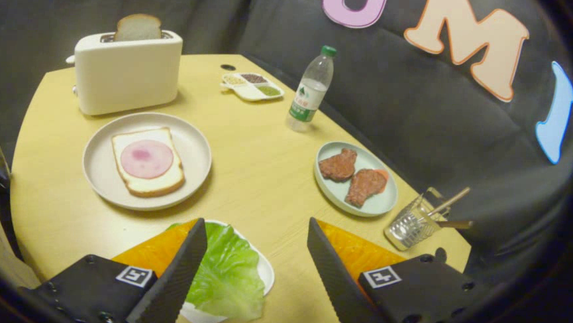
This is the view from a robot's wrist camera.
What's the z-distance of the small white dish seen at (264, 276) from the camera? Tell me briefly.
Close to 24.6 centimeters.

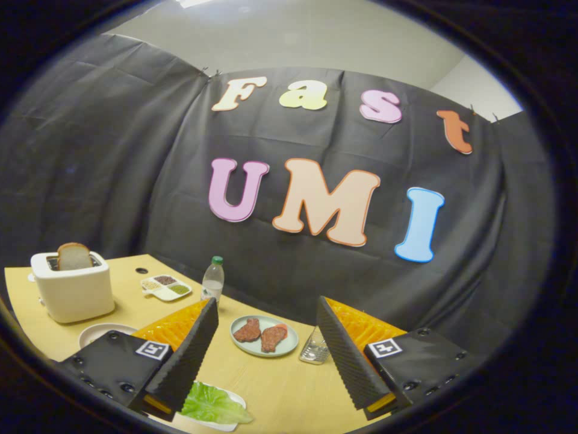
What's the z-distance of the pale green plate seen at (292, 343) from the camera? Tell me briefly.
Close to 47.2 centimeters.

